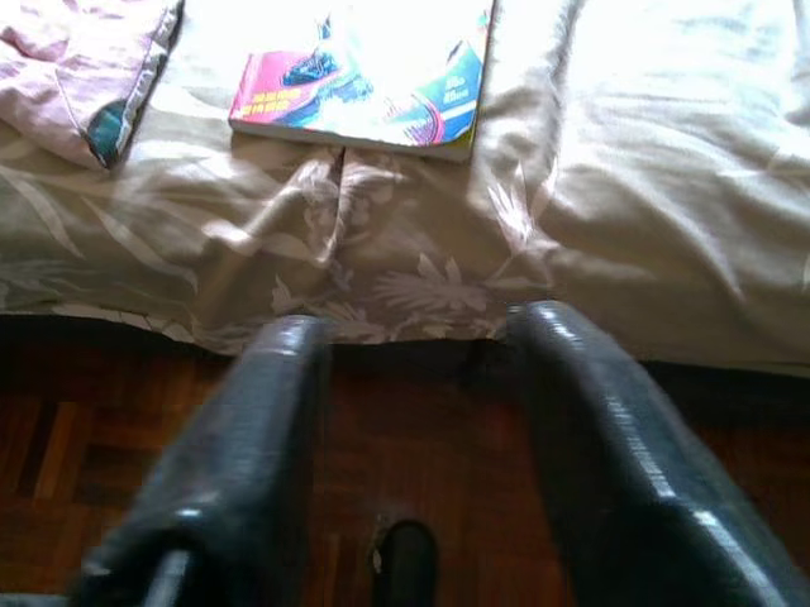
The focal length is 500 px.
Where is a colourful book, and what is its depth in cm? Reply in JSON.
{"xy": [361, 79], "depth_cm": 26.1}
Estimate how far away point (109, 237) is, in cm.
29.5
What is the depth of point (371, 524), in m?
0.699
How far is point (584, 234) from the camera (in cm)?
27.8
